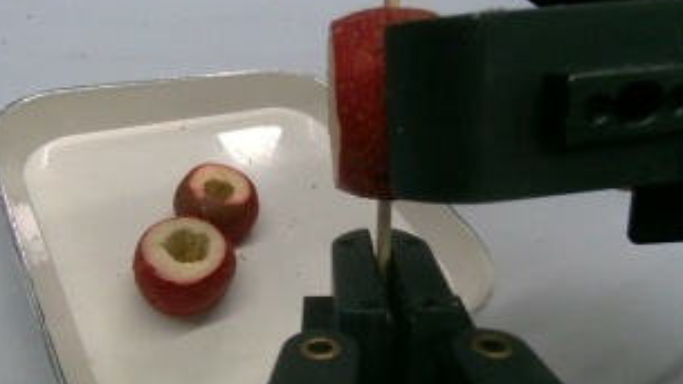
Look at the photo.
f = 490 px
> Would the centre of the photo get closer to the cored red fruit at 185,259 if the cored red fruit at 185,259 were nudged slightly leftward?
no
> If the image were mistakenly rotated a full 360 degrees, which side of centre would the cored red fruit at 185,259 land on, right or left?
left
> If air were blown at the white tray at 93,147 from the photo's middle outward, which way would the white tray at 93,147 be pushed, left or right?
left
